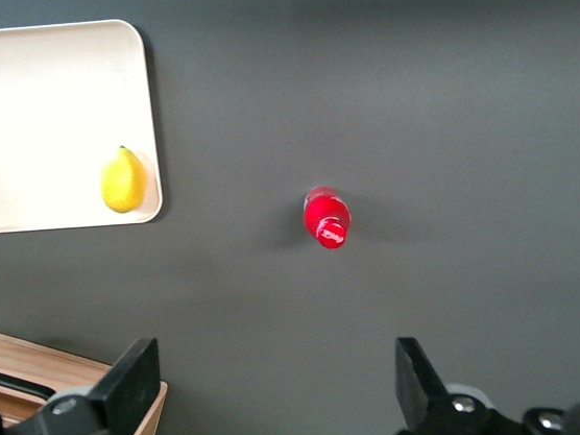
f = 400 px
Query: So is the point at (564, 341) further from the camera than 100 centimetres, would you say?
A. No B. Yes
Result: A.
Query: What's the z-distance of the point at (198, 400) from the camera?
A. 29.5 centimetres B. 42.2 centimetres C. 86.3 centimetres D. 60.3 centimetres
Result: D.
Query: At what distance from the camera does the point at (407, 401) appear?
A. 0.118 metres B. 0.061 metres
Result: A.
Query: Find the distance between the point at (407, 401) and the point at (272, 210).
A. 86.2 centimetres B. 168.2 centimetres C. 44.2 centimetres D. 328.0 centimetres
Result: C.
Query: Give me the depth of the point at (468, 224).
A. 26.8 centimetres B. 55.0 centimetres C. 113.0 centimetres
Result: B.
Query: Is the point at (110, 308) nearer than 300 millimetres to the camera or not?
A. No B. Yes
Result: A.
